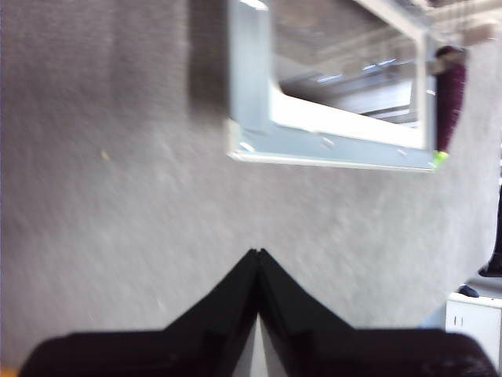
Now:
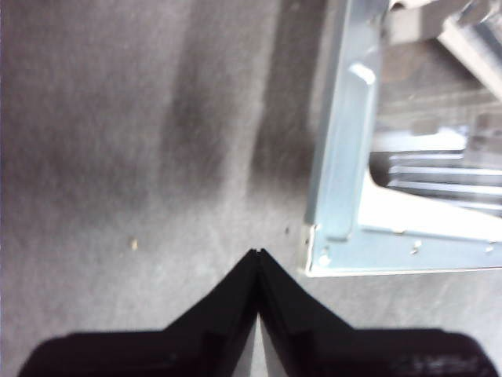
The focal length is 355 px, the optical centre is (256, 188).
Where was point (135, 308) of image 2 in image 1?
[113, 204]
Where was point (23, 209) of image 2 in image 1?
[15, 126]
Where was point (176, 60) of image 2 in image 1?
[111, 8]
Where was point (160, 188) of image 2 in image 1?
[116, 111]
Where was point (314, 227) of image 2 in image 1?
[235, 117]
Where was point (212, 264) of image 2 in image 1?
[169, 171]
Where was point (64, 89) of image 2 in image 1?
[30, 34]
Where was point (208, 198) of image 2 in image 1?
[156, 119]
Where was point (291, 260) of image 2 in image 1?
[234, 170]
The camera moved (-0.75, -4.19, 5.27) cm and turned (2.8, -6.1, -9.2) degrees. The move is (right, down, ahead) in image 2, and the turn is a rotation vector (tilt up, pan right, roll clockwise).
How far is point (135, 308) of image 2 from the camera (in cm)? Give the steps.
Match in image 1: (113, 204)
Lens distortion: small
Without the rotation = (113, 204) rotated by (-2.8, 6.1, 9.2) degrees = (153, 201)
Disparity in y = 201 - 308 = -107 px
Pixels from centre = 201 - 188 = 13 px
Depth = (focal length * move down - pixels from centre * move ahead) / disparity = (355 * (-4.19) - 13 * 5.27) / (-107) = (-1487.45 - 68.51) / (-107) = -1555.96 / (-107) = 14.5 cm
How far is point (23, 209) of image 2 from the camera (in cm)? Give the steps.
Match in image 1: (15, 126)
Lens distortion: small
Without the rotation = (15, 126) rotated by (-2.8, 6.1, 9.2) degrees = (79, 115)
Disparity in y = 115 - 209 = -94 px
Pixels from centre = 115 - 188 = -73 px
Depth = (focal length * move down - pixels from centre * move ahead) / disparity = (355 * (-4.19) - (-73) * 5.27) / (-94) = (-1487.45 - (-384.71)) / (-94) = -1102.74 / (-94) = 11.7 cm
